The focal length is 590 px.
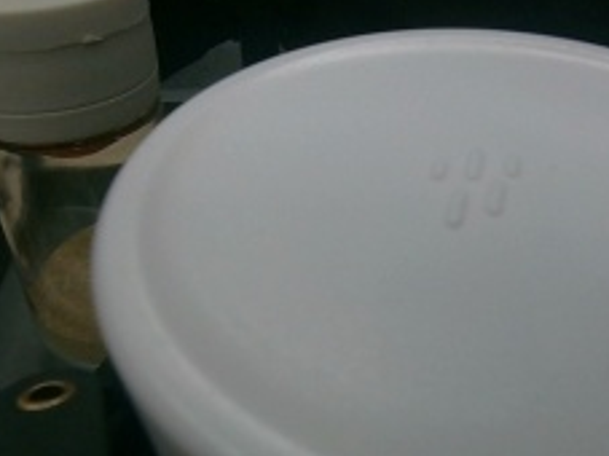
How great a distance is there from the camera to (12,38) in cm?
15.9

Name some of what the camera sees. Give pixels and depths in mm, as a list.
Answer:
- jar [57,122]: 167 mm

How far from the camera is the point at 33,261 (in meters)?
0.20

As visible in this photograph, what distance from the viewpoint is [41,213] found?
0.18 m

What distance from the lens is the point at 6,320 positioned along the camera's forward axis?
0.780 feet

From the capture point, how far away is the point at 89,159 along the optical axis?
0.18 m

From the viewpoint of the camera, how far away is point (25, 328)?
236 millimetres

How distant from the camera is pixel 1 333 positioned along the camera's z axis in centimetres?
23.3
